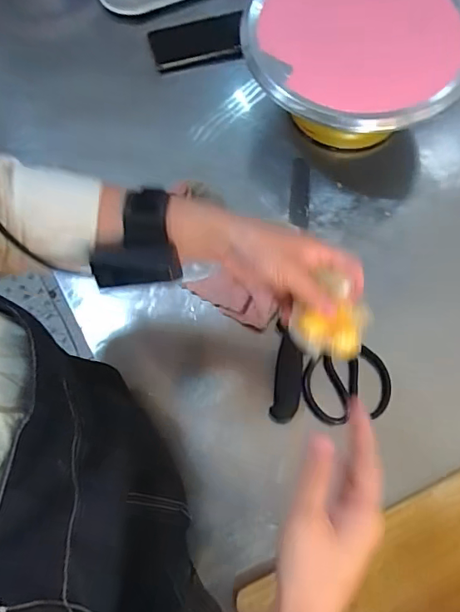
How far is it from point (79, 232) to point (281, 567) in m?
0.293

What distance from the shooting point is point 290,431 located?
562 millimetres

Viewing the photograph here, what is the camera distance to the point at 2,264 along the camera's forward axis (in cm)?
41.5

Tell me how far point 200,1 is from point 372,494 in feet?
2.592

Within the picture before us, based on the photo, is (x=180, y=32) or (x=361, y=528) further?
(x=180, y=32)

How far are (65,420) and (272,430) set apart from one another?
1.024 feet

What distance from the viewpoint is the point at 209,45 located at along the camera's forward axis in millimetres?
767

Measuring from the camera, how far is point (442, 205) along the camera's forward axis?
96.4cm

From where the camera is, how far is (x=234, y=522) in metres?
0.529

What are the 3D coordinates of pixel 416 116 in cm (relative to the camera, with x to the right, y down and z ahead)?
(22.3, -22.4, 57.2)

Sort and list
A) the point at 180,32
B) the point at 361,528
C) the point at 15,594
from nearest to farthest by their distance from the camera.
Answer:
1. the point at 15,594
2. the point at 361,528
3. the point at 180,32

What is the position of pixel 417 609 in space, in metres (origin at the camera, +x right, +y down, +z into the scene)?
(0.189, 0.304, 0.469)

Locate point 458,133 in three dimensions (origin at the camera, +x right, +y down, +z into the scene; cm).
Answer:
(42.8, -32.0, 89.1)

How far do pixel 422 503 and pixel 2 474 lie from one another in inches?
16.92

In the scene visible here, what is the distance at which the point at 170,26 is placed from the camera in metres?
0.797

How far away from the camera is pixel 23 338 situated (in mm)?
307

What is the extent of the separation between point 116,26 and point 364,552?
0.833 meters

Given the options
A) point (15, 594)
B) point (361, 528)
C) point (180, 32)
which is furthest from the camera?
point (180, 32)

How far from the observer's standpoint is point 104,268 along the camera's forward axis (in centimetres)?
40.1

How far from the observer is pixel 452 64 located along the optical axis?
710 millimetres

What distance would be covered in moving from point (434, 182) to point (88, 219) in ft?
2.541
